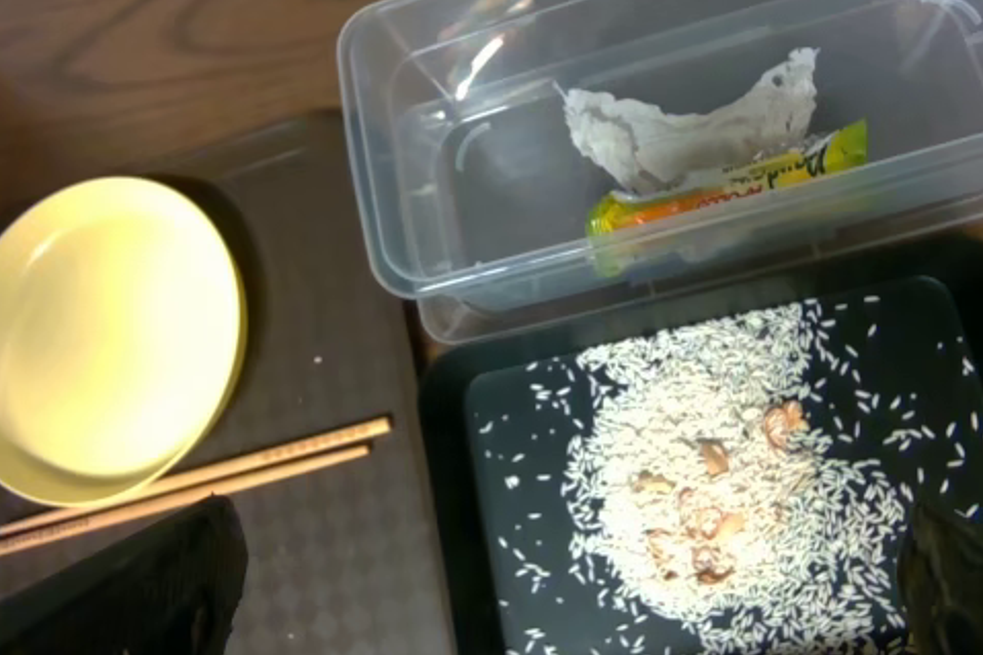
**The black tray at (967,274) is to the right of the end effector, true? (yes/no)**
Yes.

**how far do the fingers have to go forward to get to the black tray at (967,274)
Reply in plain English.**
Around 8.6 inches forward.

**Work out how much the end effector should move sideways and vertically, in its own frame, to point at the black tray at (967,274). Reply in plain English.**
It's 7.4 inches right and 1.5 inches down.

